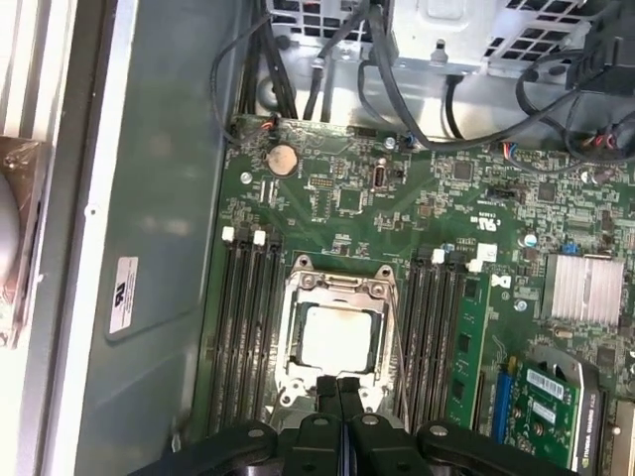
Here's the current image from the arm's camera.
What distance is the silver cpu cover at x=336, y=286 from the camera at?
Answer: Estimated at 26.1 cm.
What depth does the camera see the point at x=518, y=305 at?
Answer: I'd estimate 26.2 cm.
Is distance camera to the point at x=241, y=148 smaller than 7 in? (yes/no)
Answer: no
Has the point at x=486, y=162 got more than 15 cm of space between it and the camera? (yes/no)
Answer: yes
